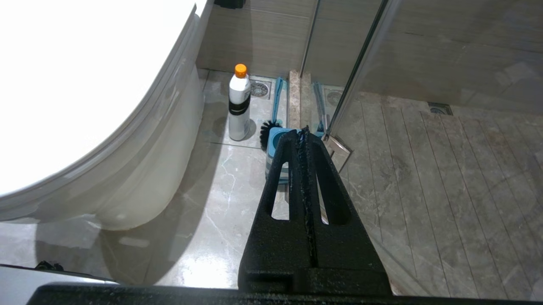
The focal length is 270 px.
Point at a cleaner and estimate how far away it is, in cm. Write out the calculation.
Pixel: (240, 84)
Edges: (229, 102), (249, 102)
Apparent size = 249 - 229 = 20 px
Physical size ≈ 5.9 cm
Distance = focal length × physical size / apparent size = 270 × 5.9 / 20 = 79.7 cm
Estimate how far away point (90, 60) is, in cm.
48.1
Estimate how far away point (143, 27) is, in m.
0.552
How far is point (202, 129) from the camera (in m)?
0.920
